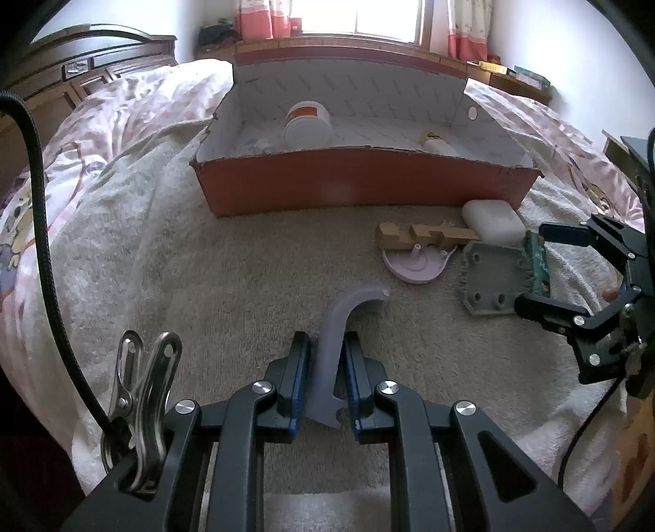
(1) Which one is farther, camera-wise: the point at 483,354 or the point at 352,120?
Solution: point at 352,120
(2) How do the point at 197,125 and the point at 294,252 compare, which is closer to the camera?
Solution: point at 294,252
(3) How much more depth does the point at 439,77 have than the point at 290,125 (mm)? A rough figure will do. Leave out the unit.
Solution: 36
